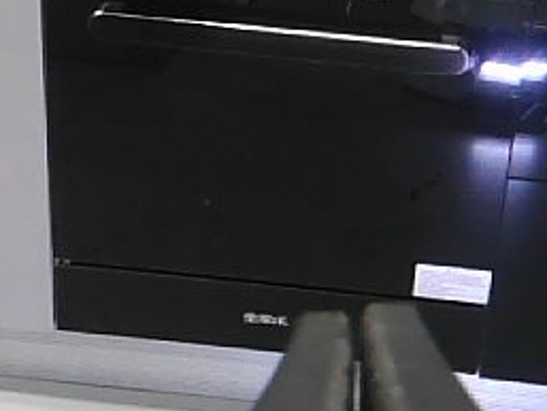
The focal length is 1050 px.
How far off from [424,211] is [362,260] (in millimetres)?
110

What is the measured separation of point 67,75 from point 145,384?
482 millimetres

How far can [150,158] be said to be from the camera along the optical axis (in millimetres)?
1359

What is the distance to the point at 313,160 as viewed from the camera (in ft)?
4.362

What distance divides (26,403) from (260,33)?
0.662 meters

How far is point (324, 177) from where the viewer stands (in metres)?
1.340

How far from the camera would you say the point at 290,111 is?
51.21 inches

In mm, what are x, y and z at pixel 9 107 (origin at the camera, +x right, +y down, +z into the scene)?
(-332, -125, 1352)

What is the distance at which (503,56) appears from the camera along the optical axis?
1.230 m

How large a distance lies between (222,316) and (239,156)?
0.818 ft

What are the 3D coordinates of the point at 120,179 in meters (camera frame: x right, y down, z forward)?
(-0.198, -0.034, 1.381)

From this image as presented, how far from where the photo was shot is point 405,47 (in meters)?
1.213

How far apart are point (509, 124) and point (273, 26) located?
314 millimetres

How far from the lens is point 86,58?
130.4 cm

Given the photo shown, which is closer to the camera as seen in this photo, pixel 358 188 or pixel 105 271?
pixel 358 188

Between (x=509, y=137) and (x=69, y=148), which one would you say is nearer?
(x=509, y=137)

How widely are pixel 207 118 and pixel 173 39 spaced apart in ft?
0.379

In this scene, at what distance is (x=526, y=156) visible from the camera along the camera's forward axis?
1288mm

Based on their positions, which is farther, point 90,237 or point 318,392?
point 90,237

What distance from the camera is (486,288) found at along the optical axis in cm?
139.0

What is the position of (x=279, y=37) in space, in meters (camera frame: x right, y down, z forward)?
(0.007, -0.198, 1.232)

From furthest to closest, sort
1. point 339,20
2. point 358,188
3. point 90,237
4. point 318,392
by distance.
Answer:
point 90,237
point 358,188
point 339,20
point 318,392

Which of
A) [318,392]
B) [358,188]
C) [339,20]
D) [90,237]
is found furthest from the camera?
[90,237]
